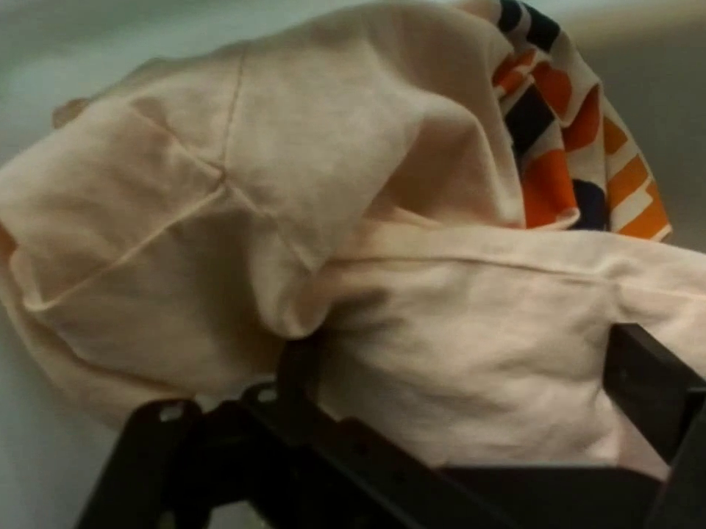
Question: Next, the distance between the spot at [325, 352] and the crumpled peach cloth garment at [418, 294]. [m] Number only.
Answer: 0.030

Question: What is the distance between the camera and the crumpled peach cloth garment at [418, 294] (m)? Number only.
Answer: 0.132

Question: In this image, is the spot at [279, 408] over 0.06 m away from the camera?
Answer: yes

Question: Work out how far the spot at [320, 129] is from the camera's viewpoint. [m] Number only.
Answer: 0.123

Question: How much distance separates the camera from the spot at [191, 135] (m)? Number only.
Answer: 0.121

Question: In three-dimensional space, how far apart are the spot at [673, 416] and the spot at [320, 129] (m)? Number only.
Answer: 0.106

